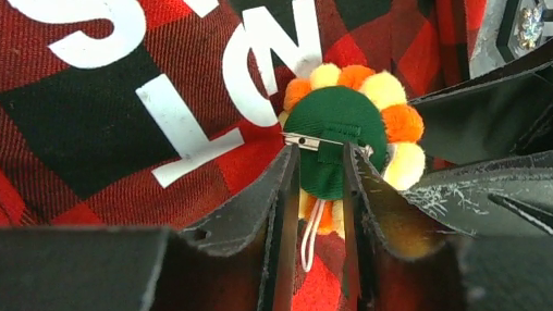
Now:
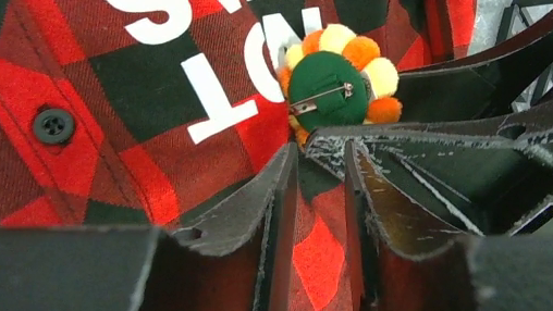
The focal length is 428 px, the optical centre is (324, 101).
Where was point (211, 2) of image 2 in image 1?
[173, 4]
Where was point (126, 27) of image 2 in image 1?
[50, 47]
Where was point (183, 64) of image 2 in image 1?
[138, 92]
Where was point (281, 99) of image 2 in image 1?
[273, 121]
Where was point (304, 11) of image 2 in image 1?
[295, 2]
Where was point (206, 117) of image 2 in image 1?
[175, 157]
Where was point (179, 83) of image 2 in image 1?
[134, 117]
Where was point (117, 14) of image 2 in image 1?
[34, 29]
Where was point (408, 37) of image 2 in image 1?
[415, 24]
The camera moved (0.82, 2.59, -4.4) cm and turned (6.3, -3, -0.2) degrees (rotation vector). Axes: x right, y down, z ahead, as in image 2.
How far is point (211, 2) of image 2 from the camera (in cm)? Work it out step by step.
Same point in image 1: (173, 4)
Lens distortion: small
With the camera's turn undone = (173, 4) rotated by (-6.3, 3, 0.2) degrees = (201, 53)
Shift in y = 53 - 2 = 51 px
Pixels from centre = 53 - 101 = -48 px
Depth = (focal length · move down - pixels from centre · move ahead) / shift = (428 · 2.59 - (-48) · (-4.4)) / 51 = (1108.52 - 211.2) / 51 = 897.32 / 51 = 17.6 cm
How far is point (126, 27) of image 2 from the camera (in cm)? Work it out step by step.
Same point in image 1: (50, 47)
Lens distortion: small
With the camera's turn undone = (50, 47) rotated by (-6.3, 3, 0.2) degrees = (83, 94)
Shift in y = 94 - 27 = 67 px
Pixels from centre = 94 - 101 = -7 px
Depth = (focal length · move down - pixels from centre · move ahead) / shift = (428 · 2.59 - (-7) · (-4.4)) / 67 = (1108.52 - 30.8) / 67 = 1077.72 / 67 = 16.1 cm
